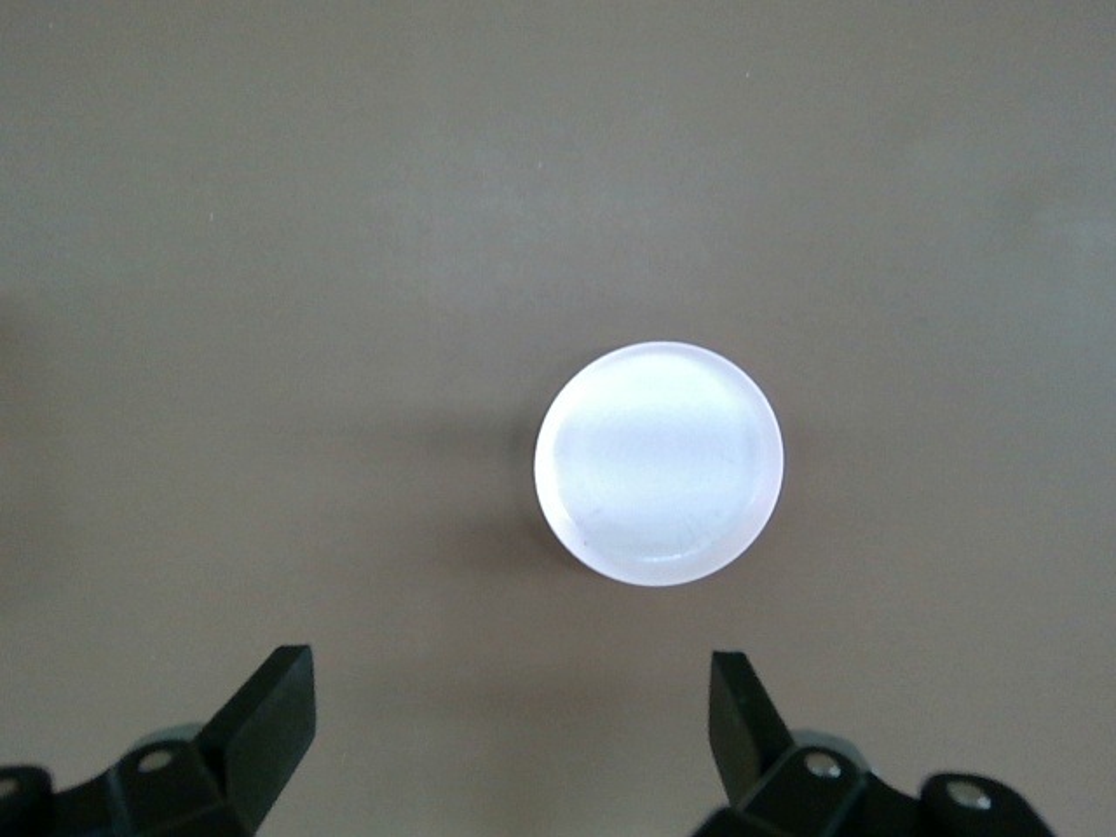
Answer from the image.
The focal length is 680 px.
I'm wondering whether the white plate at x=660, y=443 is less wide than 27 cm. Yes.
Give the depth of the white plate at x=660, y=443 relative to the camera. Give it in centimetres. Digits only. 51.6
